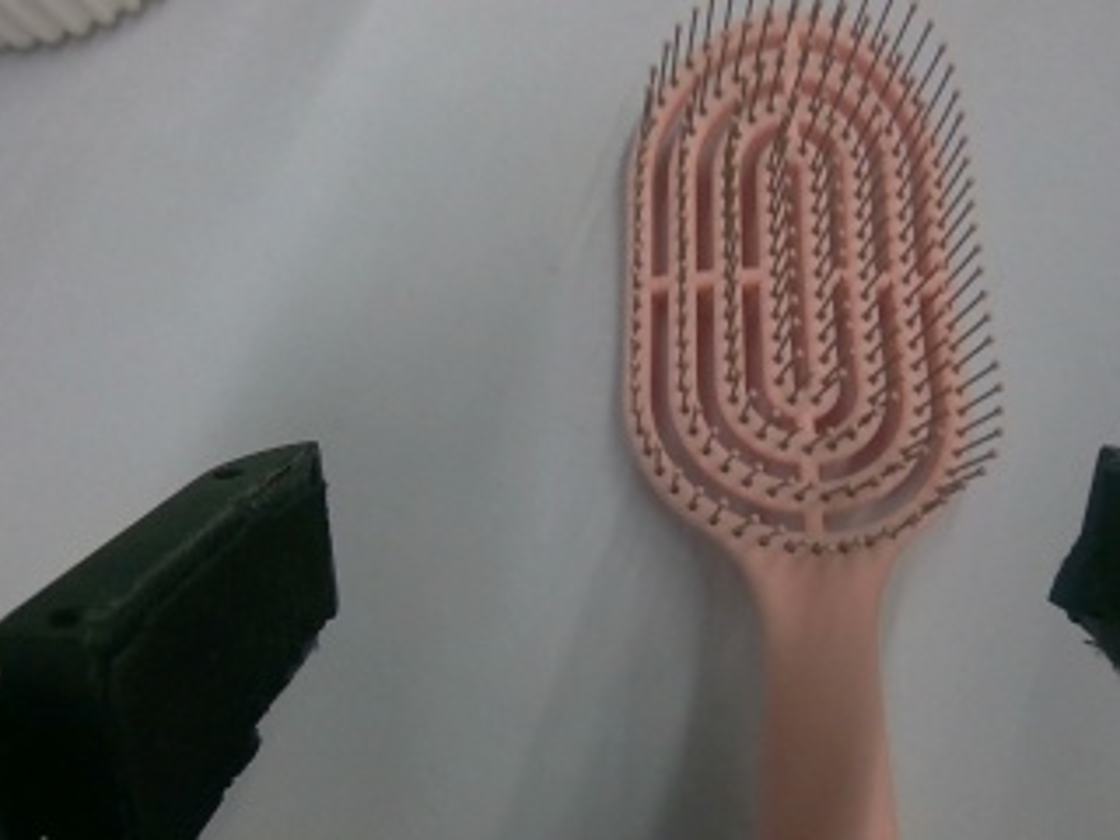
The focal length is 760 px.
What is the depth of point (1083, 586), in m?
0.087
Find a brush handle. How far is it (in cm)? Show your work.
Position in the image: (827, 761)
Edge pixels: (767, 700), (879, 697)
Apparent size = √((879 − 767)² + (700 − 697)²) = 112 px
True size ≈ 1.9 cm
Depth = focal length × true size ÷ apparent size = 760 × 1.9 ÷ 112 = 12.9 cm
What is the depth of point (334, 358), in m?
0.174
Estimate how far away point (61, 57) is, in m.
0.197
